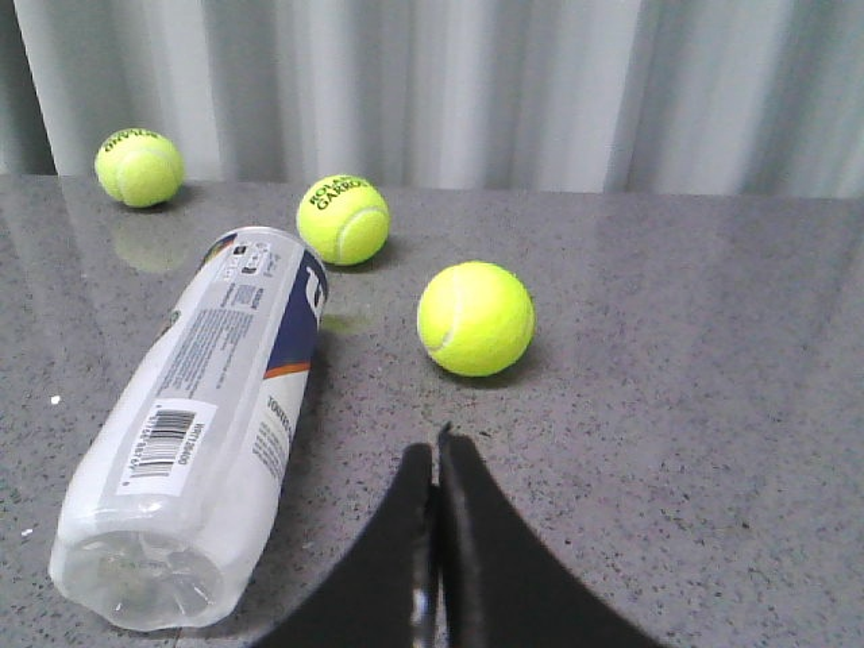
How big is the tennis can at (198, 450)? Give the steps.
Real size ≈ 20.7 cm
Edges: (115, 624), (298, 241)
Size in the image = √((298 - 115)² + (624 - 241)²) = 424 px
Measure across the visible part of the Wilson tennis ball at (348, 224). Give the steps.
Real size ≈ 6.6 cm
Edges: (312, 185), (375, 252)
Size in the image = √((375 - 312)² + (252 - 185)²) = 92 px
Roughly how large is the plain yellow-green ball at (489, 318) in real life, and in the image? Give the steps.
Real size ≈ 6.5 cm
Edges: (417, 318), (533, 318)
Size in the image = 533 - 417 = 116 px
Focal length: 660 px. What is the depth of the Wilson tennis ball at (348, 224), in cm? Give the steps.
Distance from the camera = focal length · real size / size in the image = 660 · 6.6 / 92 = 47.3 cm
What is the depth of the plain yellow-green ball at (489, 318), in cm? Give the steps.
Distance from the camera = focal length · real size / size in the image = 660 · 6.5 / 116 = 37.0 cm
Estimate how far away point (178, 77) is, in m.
0.619
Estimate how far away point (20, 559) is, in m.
0.279
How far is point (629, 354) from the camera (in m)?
0.415
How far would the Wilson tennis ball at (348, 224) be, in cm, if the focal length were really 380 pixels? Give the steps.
Distance from the camera = focal length · real size / size in the image = 380 · 6.6 / 92 = 27.3 cm
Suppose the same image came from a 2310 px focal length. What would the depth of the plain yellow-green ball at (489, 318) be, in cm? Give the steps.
Distance from the camera = focal length · real size / size in the image = 2310 · 6.5 / 116 = 129.4 cm
